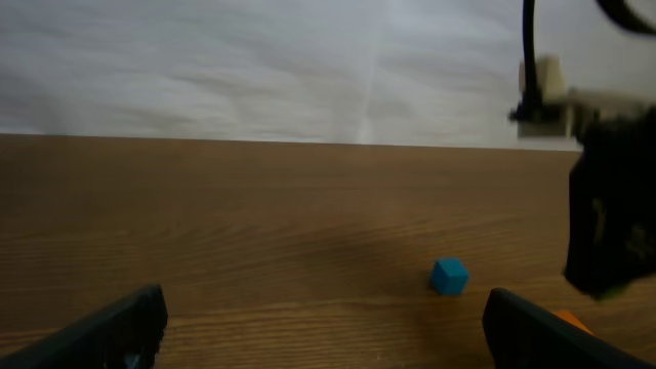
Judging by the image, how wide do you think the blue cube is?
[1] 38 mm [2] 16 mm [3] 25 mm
1

